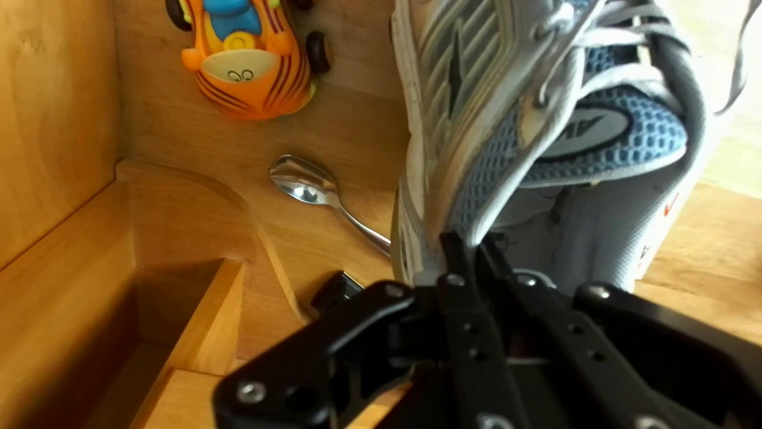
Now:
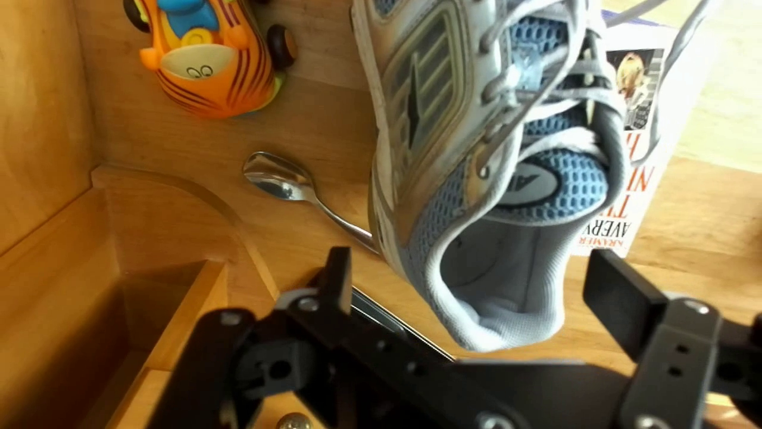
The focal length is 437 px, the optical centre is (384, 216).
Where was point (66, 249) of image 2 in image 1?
[89, 242]
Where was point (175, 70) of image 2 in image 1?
[216, 73]
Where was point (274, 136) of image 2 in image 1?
[302, 139]
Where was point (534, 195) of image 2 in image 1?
moved
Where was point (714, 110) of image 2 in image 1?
[738, 139]
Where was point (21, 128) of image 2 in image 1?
[56, 121]
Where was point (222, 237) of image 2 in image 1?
[242, 236]
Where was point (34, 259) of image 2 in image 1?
[59, 251]
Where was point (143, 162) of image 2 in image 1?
[168, 158]
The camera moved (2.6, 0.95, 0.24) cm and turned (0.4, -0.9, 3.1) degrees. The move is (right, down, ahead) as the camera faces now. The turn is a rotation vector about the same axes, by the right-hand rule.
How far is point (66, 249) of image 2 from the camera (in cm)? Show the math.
Match in image 1: (89, 242)
Lens distortion: small
With the camera's turn undone = (89, 242) rotated by (-0.4, 0.9, -3.1) degrees = (101, 260)
Shift in x = 101 - 66 = 35 px
Pixels from centre = 101 - 384 = -283 px
Depth = (focal length * move right - pixels from centre * move ahead) / shift = (437 * 2.6 - (-283) * 0.24) / 35 = (1136.2 - (-67.92)) / 35 = 1204.12 / 35 = 34.4 cm
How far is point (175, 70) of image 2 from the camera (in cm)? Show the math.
Match in image 1: (216, 73)
Lens distortion: small
With the camera's turn undone = (216, 73) rotated by (-0.4, 0.9, -3.1) degrees = (217, 86)
Shift in x = 217 - 175 = 42 px
Pixels from centre = 217 - 384 = -167 px
Depth = (focal length * move right - pixels from centre * move ahead) / shift = (437 * 2.6 - (-167) * 0.24) / 42 = (1136.2 - (-40.08)) / 42 = 1176.28 / 42 = 28.0 cm
